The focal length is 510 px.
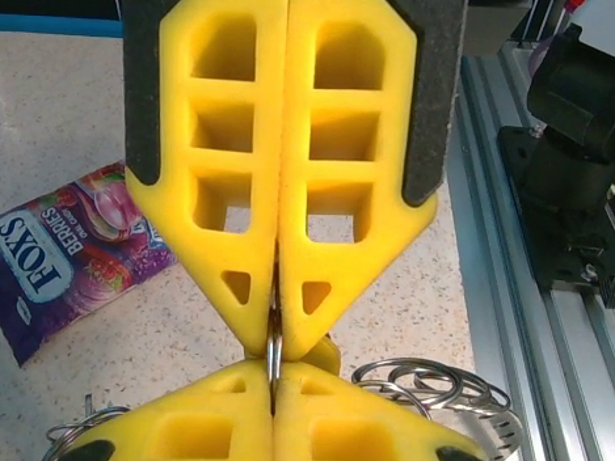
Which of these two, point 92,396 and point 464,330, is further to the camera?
point 464,330

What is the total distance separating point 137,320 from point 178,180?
0.301 m

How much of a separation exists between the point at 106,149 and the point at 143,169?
1.457ft

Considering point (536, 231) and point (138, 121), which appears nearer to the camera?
point (138, 121)

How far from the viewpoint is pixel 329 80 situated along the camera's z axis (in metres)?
0.087

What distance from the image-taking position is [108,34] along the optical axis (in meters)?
0.679

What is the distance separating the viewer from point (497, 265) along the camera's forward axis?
41.2 centimetres

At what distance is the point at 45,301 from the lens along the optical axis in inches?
13.23

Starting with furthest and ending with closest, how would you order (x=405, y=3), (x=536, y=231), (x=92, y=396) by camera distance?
(x=536, y=231)
(x=92, y=396)
(x=405, y=3)

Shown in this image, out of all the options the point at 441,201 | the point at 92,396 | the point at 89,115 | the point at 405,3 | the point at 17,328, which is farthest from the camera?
the point at 89,115

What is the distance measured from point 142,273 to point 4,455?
139 millimetres

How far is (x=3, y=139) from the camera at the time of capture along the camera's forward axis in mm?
488

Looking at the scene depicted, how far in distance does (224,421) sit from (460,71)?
2.037 feet

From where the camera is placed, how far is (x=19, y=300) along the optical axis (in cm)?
34.2

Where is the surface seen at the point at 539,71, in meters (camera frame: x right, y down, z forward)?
(0.170, -0.117, 0.381)

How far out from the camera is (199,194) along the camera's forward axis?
0.085 meters

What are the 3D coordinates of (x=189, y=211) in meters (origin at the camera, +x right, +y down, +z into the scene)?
(-0.019, -0.003, 0.081)

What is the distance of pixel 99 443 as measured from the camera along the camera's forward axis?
0.063 m

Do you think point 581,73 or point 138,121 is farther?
point 581,73

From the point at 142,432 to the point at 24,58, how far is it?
0.676 meters

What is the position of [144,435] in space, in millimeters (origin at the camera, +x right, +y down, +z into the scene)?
(-21, 26, 66)

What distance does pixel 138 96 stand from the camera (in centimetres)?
7.7

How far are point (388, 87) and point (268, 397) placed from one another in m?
0.050
